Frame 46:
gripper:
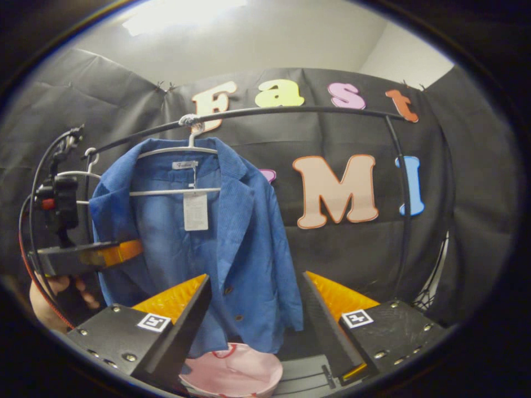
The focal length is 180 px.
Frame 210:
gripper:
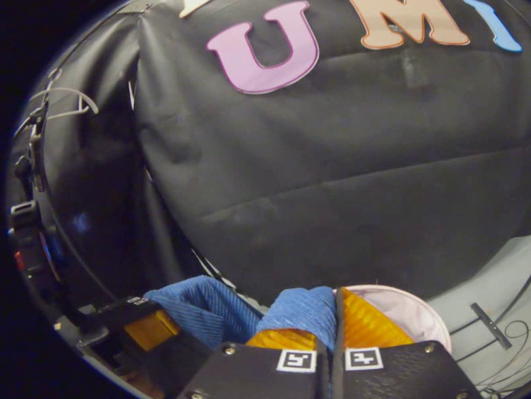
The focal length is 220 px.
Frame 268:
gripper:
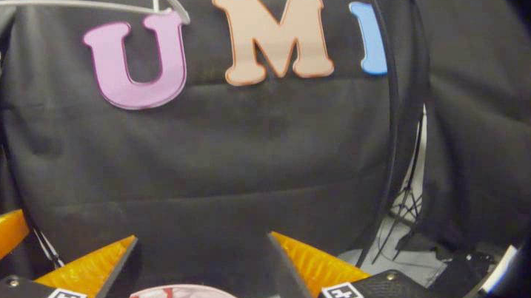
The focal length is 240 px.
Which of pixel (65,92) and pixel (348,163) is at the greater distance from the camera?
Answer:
pixel (348,163)
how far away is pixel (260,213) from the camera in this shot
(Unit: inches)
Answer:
approx. 27.3 inches
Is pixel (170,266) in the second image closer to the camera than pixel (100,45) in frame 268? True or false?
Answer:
false
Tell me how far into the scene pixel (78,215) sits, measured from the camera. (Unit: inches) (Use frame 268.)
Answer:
approx. 20.3 inches
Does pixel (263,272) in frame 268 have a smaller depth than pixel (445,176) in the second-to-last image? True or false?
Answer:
false
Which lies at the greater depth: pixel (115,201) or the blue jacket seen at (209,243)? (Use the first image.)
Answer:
the blue jacket seen at (209,243)
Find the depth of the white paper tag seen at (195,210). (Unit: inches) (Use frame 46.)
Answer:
approx. 12.3 inches
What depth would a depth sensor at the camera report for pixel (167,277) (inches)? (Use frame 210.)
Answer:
approx. 28.8 inches
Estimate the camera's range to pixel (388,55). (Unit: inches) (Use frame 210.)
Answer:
approx. 13.1 inches
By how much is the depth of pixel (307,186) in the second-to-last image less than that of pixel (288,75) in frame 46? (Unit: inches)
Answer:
9.8 inches
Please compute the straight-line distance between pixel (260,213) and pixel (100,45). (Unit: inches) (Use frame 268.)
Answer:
approx. 28.4 inches
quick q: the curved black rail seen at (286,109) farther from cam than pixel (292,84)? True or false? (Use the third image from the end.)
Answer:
false
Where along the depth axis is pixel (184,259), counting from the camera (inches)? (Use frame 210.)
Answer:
approx. 29.2 inches
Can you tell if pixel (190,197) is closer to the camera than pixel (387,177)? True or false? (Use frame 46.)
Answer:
true
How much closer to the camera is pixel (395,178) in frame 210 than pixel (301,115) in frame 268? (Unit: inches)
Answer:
10.3 inches
